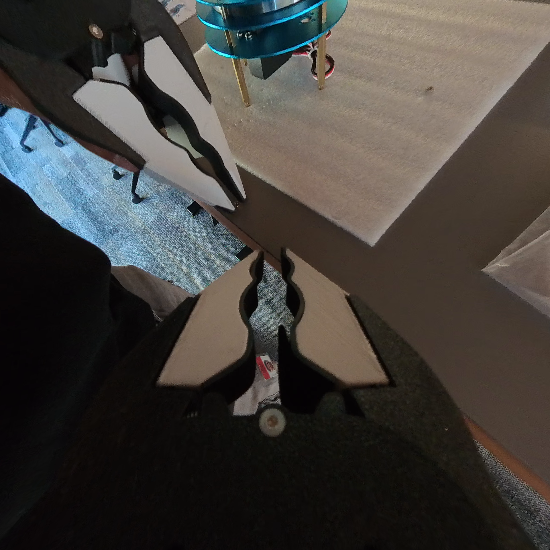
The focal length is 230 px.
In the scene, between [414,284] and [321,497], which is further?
[414,284]

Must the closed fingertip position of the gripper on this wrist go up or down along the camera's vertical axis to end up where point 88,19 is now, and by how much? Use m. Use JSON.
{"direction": "up", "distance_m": 0.110}

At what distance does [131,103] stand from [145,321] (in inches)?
10.59

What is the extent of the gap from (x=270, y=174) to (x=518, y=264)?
0.547 feet

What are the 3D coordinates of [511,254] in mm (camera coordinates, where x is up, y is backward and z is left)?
(11, -128, -132)

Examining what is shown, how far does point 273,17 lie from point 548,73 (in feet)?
0.690

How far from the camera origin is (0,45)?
3.96 inches

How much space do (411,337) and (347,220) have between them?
8.3 centimetres

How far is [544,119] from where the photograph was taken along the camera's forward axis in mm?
160

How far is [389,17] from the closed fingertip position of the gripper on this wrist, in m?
0.289

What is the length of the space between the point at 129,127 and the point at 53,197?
2655 millimetres

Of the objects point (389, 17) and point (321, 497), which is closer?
point (321, 497)

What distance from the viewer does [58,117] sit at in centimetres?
11.2

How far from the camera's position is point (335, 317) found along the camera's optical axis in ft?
0.278

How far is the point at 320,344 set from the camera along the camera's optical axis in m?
0.074

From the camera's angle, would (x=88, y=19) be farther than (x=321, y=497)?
Yes

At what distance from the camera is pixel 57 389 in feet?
0.590

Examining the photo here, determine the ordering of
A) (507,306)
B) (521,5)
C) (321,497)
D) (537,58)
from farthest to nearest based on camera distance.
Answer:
(521,5) > (537,58) > (507,306) > (321,497)

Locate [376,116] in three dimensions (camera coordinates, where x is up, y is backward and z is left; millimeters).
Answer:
(129, -189, -83)

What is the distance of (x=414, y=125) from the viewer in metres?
0.178

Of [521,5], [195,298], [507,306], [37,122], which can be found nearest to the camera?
[195,298]

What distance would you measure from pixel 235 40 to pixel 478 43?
0.684ft

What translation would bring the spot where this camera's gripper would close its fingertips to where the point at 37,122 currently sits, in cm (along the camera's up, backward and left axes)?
(163.6, -235.0, 257.6)

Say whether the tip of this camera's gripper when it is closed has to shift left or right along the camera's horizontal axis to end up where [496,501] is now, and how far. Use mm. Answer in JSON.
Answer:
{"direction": "right", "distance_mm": 42}

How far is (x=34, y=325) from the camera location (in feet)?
0.566

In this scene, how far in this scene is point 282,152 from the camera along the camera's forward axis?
19.3 cm

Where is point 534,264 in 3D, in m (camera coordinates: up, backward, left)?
(0.005, -0.121, -0.136)
